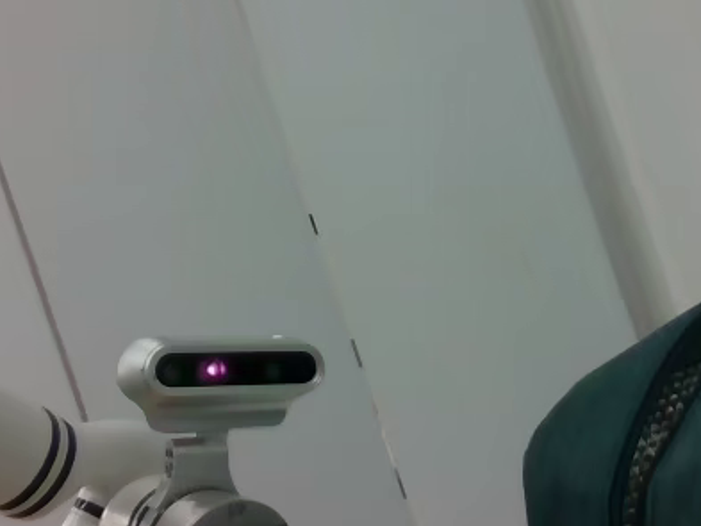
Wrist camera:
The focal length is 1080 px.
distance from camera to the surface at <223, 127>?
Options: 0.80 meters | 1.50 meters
1.50 meters
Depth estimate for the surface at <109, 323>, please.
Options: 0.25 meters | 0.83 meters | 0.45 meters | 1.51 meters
1.51 meters
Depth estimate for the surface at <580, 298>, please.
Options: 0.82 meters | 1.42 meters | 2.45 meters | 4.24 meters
1.42 meters
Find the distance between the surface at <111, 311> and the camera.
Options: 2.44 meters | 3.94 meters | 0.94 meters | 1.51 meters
1.51 meters
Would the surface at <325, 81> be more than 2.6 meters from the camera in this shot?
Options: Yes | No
No
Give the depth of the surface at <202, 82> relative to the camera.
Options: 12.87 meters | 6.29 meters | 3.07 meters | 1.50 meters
1.50 meters
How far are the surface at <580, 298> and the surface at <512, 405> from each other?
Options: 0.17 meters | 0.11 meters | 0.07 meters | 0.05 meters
0.17 meters
